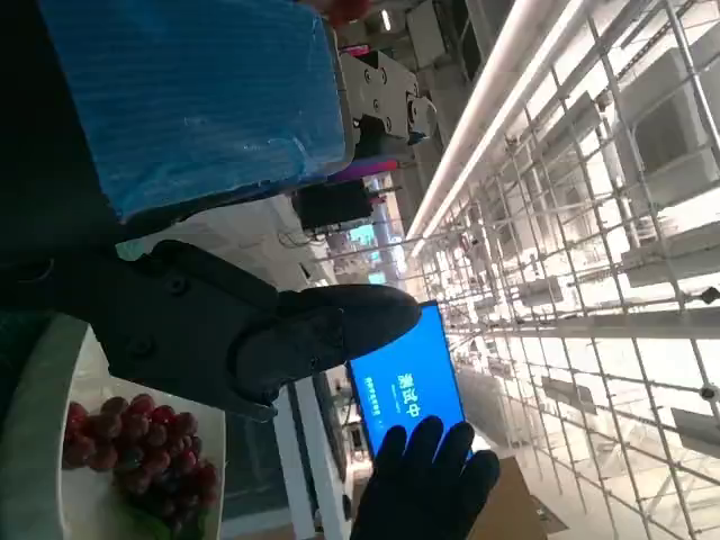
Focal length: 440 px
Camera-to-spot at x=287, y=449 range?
1.25 metres.

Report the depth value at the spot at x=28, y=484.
0.20 metres.

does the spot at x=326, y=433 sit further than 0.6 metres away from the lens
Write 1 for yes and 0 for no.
1

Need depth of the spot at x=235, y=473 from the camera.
1.46 metres.

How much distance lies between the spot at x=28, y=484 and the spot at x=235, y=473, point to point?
1.40 metres.

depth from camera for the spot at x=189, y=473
0.34 metres.

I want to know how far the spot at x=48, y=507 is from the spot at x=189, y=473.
0.15 metres.

